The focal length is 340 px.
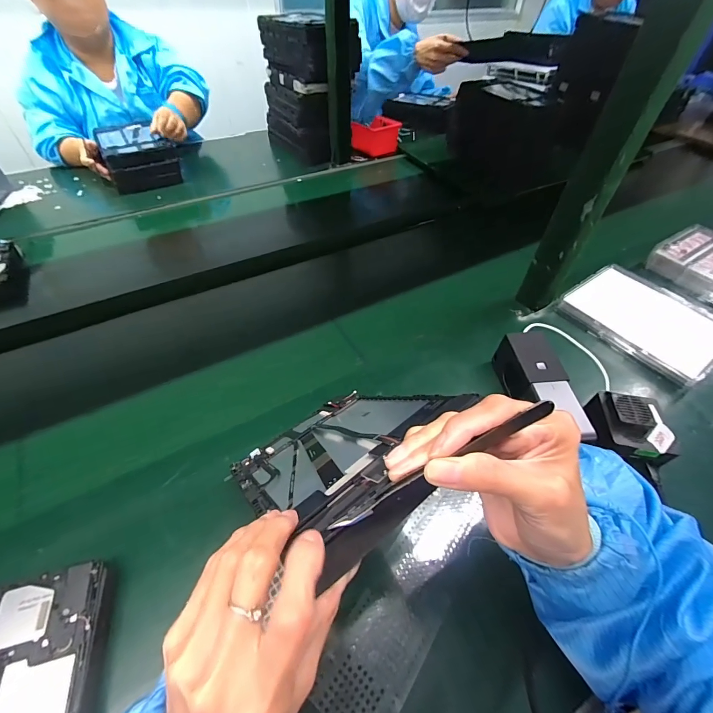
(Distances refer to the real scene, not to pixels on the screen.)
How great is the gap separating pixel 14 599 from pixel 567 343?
66.5cm

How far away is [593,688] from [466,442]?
0.258 m

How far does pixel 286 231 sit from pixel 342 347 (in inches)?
35.91

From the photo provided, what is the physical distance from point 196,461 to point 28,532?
6.66 inches

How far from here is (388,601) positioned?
1.050ft

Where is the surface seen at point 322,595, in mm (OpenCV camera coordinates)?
(-16, 114, 164)

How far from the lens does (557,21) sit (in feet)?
4.308

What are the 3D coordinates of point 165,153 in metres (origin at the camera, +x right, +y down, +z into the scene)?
(-0.460, -0.489, 0.824)

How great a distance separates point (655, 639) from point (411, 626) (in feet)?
0.597

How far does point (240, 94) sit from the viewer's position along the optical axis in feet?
5.592

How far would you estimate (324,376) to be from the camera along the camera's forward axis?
50.8cm

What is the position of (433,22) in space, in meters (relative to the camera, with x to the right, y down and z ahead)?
(0.266, -1.157, 1.185)

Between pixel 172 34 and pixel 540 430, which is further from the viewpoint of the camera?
pixel 172 34

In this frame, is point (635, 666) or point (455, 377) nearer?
point (635, 666)

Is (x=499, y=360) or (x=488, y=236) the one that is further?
(x=488, y=236)

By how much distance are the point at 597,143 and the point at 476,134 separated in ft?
2.251

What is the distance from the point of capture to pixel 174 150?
833mm

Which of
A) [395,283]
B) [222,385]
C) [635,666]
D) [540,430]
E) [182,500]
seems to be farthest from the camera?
[395,283]

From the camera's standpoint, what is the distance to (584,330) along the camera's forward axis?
54.8 centimetres

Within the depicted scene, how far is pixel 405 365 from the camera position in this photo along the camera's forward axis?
0.502m

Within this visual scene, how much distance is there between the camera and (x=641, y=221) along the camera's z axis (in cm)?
88.9

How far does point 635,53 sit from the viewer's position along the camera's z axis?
0.348 meters

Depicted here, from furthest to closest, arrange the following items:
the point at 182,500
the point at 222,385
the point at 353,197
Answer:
the point at 353,197 > the point at 222,385 > the point at 182,500
